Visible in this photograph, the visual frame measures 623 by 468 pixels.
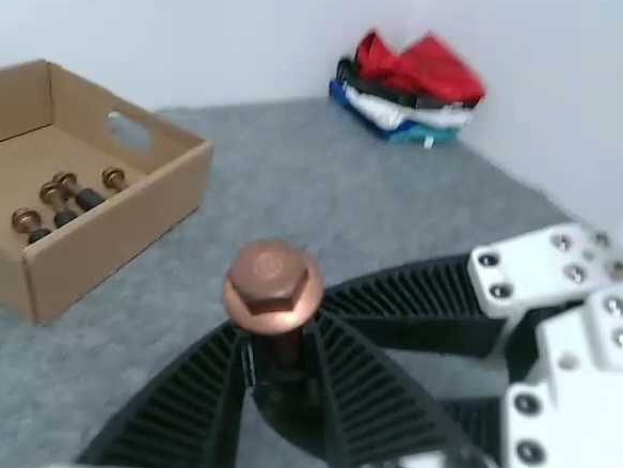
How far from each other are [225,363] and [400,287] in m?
0.060

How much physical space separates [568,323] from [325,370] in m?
0.062

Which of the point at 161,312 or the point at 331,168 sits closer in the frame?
the point at 161,312

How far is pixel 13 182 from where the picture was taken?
1.292 feet

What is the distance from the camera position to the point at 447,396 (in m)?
0.360

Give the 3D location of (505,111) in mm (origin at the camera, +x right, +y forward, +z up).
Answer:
(278, 700, 175)

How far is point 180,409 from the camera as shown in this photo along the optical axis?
0.094 m

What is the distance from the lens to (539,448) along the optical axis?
0.101 m

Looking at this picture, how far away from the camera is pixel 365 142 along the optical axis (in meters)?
0.647

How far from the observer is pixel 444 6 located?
28.83 inches

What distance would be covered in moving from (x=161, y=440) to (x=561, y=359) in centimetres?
9.0

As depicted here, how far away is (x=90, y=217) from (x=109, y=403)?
0.113 m

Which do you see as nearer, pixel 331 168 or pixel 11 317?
pixel 11 317

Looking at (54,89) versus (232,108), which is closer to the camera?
(54,89)

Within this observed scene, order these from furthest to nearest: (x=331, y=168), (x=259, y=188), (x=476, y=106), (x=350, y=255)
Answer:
(x=476, y=106), (x=331, y=168), (x=259, y=188), (x=350, y=255)

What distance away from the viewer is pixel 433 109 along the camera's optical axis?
26.27 inches

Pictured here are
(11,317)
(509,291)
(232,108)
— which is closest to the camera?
(509,291)

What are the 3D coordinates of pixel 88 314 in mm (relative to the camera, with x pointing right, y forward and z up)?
(-150, 323, -54)

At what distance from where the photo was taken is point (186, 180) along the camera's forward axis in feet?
1.281

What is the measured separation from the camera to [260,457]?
0.932 ft

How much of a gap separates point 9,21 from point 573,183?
26.39 inches

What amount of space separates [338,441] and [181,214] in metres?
0.356

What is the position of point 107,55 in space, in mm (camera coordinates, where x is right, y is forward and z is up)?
(-211, 500, 184)
